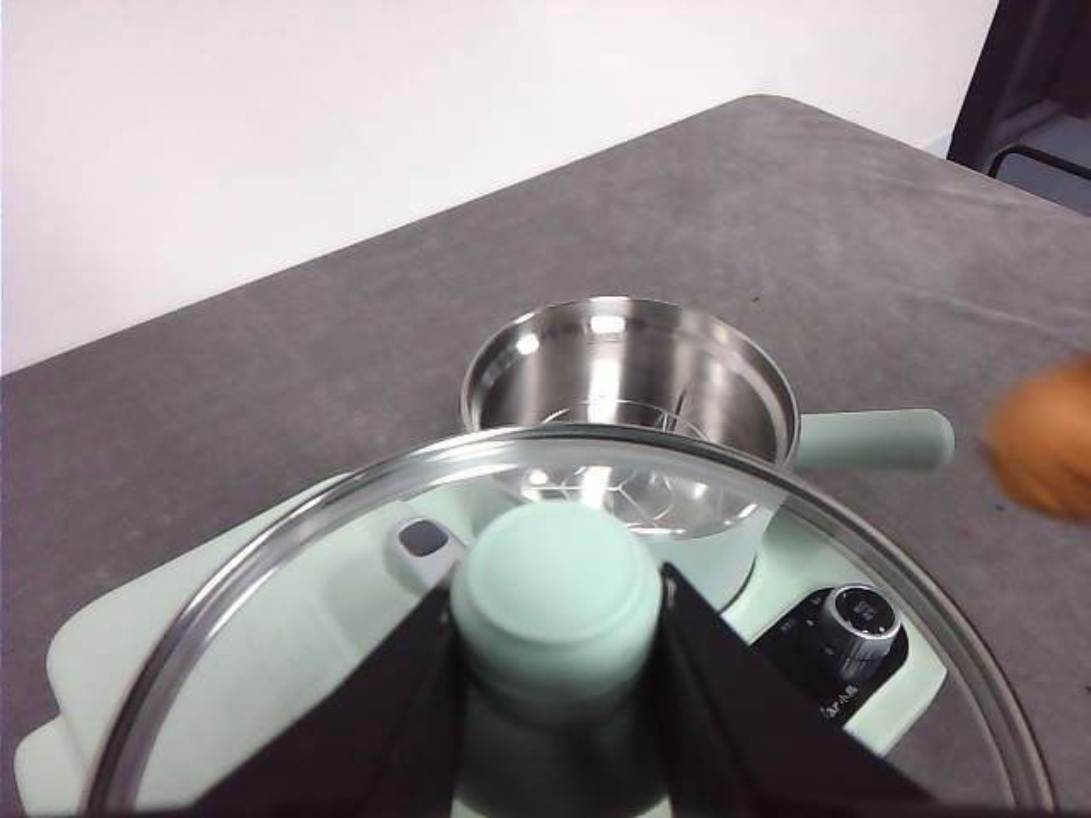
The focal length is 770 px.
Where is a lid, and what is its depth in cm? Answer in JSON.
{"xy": [870, 651], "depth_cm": 34.8}
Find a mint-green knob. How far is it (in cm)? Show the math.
Position in the image: (558, 588)
Edge pixels: (532, 702), (576, 504)
Apparent size = sqrt((576 - 532)^2 + (702 - 504)^2) = 203 px
Actual size ≈ 3.0 cm
Distance = focal length * actual size / apparent size = 770 * 3.0 / 203 = 11.4 cm
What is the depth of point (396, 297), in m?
0.650
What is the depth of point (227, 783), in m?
0.071
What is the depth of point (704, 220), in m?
0.752
